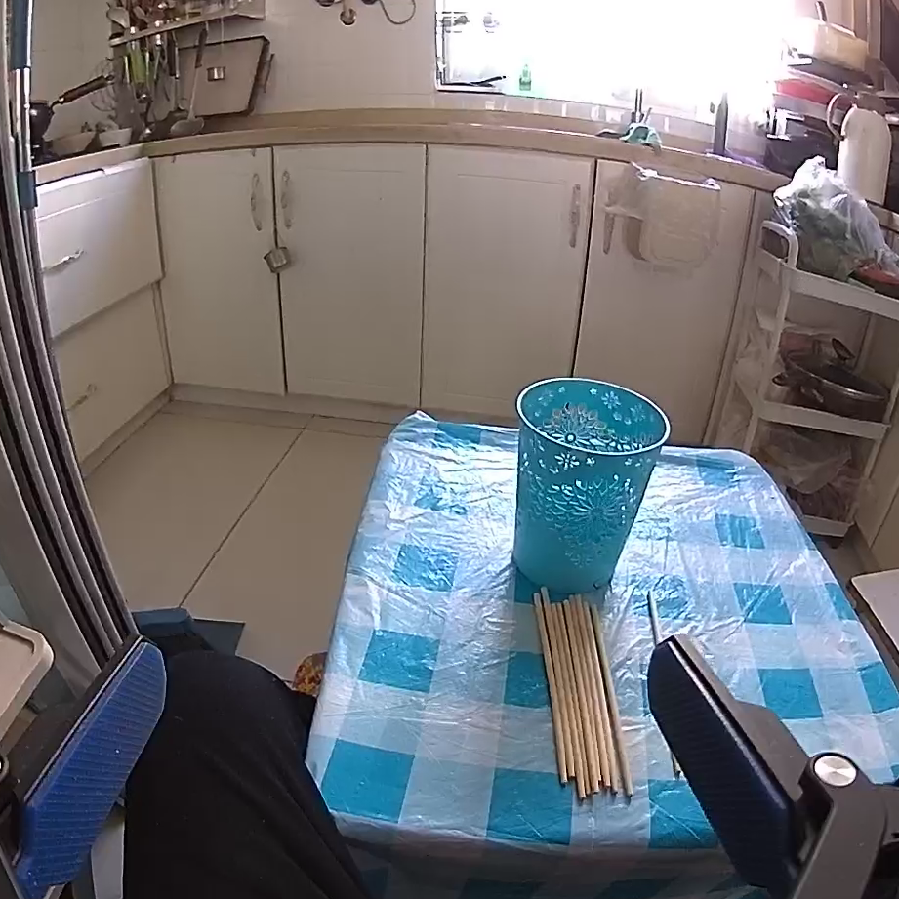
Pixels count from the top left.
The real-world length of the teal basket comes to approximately 8 in.
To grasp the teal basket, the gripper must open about 4 in.
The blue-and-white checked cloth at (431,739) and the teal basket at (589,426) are 12 in apart.
